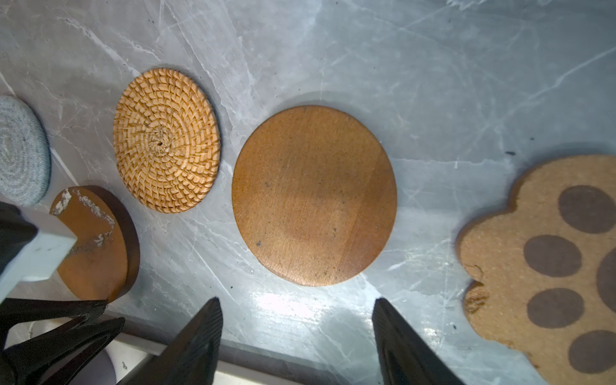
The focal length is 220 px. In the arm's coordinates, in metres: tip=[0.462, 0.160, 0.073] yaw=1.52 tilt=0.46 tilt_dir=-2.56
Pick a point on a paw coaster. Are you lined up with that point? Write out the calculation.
Paw coaster: pixel (537, 253)
Spot straight below the gripper: (324, 263)
Gap right in the picture ~ 0.112 m
Gap up in the picture ~ 0.018 m
Picture right, in the arm's axes = (cos(yaw), sin(yaw)) = (cos(1.52), sin(1.52)) = (0.051, 0.999)
Picture up, in the arm's axes = (-sin(yaw), cos(yaw)) = (-0.999, 0.051)
Move = gap right * picture right + gap up * picture up = 0.112 * (0.051, 0.999) + 0.018 * (-0.999, 0.051) = (-0.012, 0.113) m
New position = tip + move = (0.462, 0.160) + (-0.012, 0.113) = (0.450, 0.273) m
Length of the move = sqrt((-0.012)**2 + 0.113**2) = 0.114 m
Lined up (within 0.02 m)? 0.114 >= 0.02, so no
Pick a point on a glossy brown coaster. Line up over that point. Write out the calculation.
Glossy brown coaster: pixel (315, 202)
Spot straight below the gripper: (324, 263)
Gap right in the picture ~ -0.006 m
Gap up in the picture ~ 0.038 m
Picture right, in the arm's axes = (cos(yaw), sin(yaw)) = (cos(1.52), sin(1.52)) = (0.051, 0.999)
Picture up, in the arm's axes = (-sin(yaw), cos(yaw)) = (-0.999, 0.051)
Move = gap right * picture right + gap up * picture up = -0.006 * (0.051, 0.999) + 0.038 * (-0.999, 0.051) = (-0.038, -0.004) m
New position = tip + move = (0.462, 0.160) + (-0.038, -0.004) = (0.424, 0.156) m
Length of the move = sqrt((-0.038)**2 + (-0.004)**2) = 0.038 m
Already lined up (within 0.02 m)? 0.038 >= 0.02, so no
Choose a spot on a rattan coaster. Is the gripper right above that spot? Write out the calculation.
Rattan coaster: pixel (165, 127)
Spot straight below the gripper: (324, 263)
Gap right in the picture ~ -0.130 m
Gap up in the picture ~ 0.087 m
Picture right, in the arm's axes = (cos(yaw), sin(yaw)) = (cos(1.52), sin(1.52)) = (0.051, 0.999)
Picture up, in the arm's axes = (-sin(yaw), cos(yaw)) = (-0.999, 0.051)
Move = gap right * picture right + gap up * picture up = -0.130 * (0.051, 0.999) + 0.087 * (-0.999, 0.051) = (-0.094, -0.125) m
New position = tip + move = (0.462, 0.160) + (-0.094, -0.125) = (0.368, 0.035) m
Length of the move = sqrt((-0.094)**2 + (-0.125)**2) = 0.156 m
Lined up (within 0.02 m)? 0.156 >= 0.02, so no
